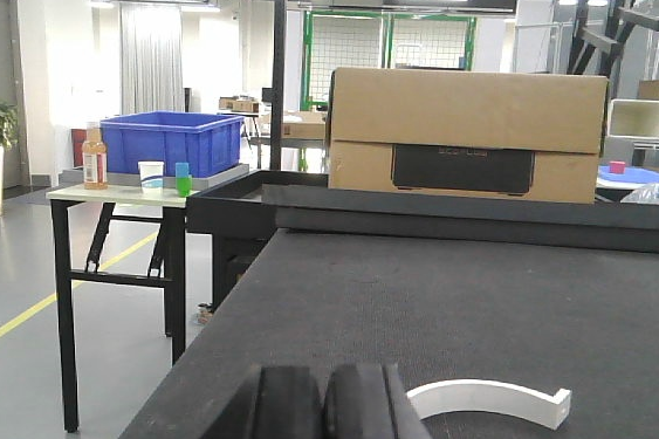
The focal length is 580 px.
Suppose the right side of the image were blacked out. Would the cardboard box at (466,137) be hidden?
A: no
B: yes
B
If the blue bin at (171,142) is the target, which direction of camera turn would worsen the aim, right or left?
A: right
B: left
A
